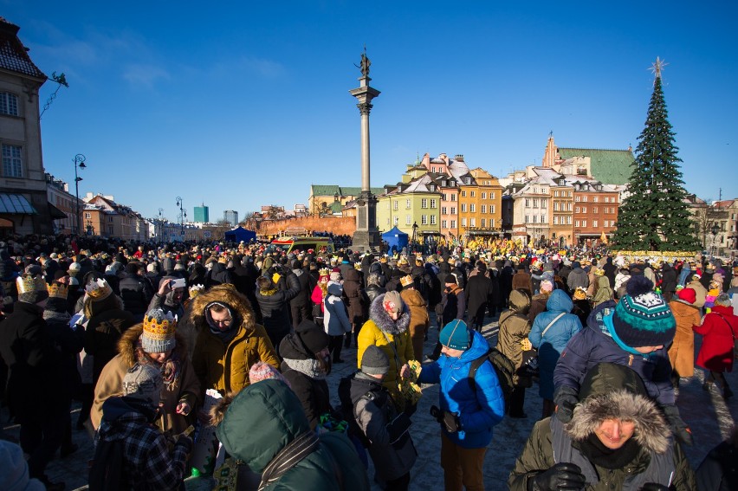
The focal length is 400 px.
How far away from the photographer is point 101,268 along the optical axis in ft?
42.4

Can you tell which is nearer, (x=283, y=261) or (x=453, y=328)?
(x=453, y=328)

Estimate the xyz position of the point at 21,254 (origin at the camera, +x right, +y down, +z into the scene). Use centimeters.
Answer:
(-1323, 33, 1537)

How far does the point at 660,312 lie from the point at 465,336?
4.60 feet

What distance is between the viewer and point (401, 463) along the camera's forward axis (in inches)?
127

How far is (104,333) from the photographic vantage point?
4.52m

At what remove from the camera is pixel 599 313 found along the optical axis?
11.0 feet

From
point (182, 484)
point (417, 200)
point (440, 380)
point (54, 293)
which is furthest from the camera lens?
point (417, 200)

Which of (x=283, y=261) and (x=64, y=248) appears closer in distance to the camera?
(x=283, y=261)

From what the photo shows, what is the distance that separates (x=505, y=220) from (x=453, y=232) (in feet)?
40.9

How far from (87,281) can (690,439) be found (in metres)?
9.14

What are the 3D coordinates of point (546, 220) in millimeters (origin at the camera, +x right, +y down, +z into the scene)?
(30119, -4271, 68688)

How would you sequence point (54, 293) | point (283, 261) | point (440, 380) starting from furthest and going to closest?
point (283, 261)
point (54, 293)
point (440, 380)

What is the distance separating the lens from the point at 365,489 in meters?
1.80

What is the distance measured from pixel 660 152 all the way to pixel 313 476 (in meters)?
39.7

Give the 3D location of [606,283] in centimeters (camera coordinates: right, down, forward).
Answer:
(593, 95, 1008)

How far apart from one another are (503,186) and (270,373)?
82.0 m

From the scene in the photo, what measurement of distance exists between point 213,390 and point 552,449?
275 centimetres

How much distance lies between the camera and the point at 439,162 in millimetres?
69625

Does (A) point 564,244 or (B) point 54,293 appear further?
(A) point 564,244

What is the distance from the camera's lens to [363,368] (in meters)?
3.30

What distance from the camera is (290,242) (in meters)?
33.3

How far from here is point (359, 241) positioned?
2577cm
